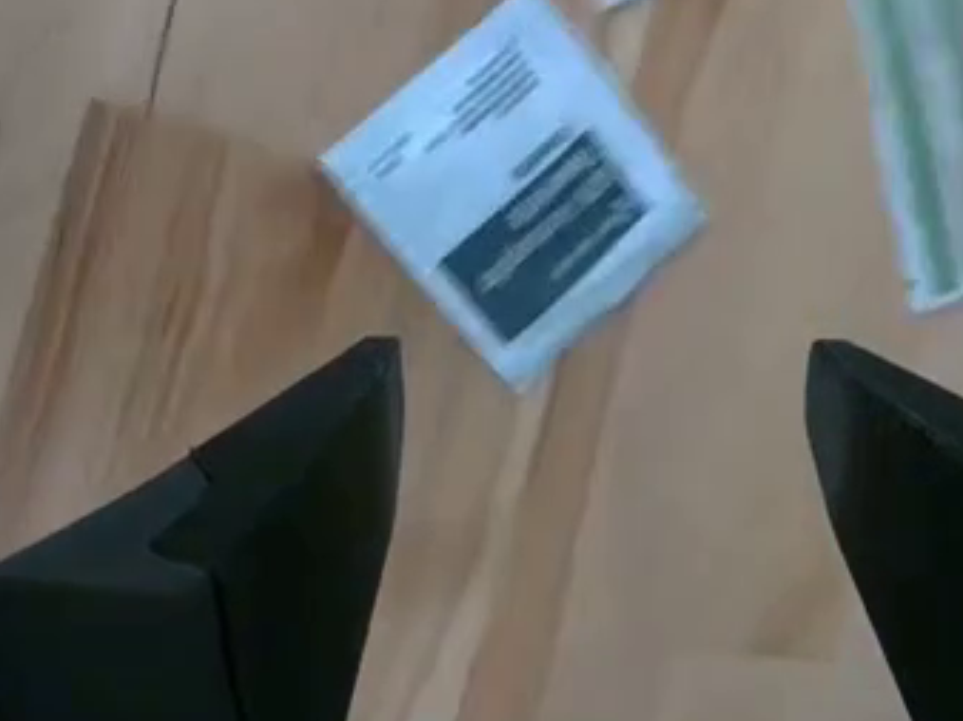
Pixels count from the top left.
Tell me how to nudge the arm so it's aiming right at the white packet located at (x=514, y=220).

0.5 in to the left / 0.0 in up

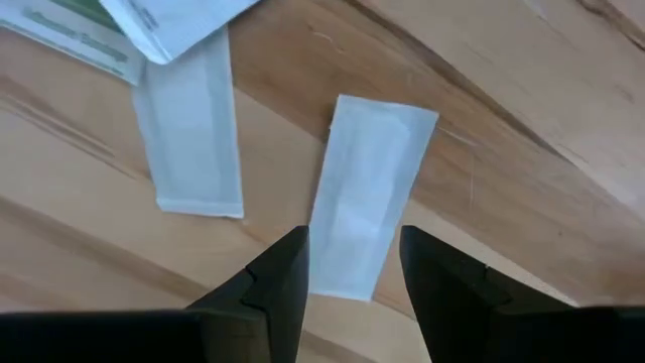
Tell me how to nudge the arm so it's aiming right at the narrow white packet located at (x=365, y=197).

0.2 in to the right / 0.0 in up

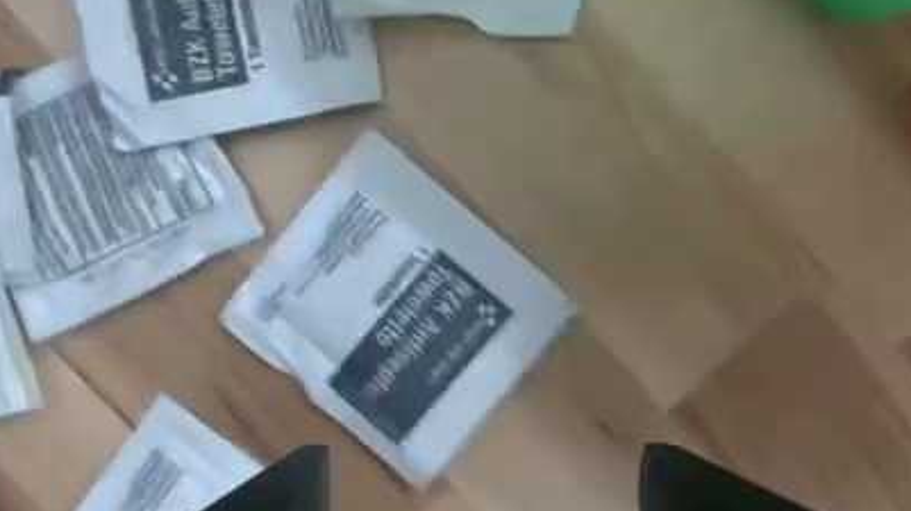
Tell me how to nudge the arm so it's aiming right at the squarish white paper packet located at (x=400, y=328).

0.6 in to the left / 0.2 in up

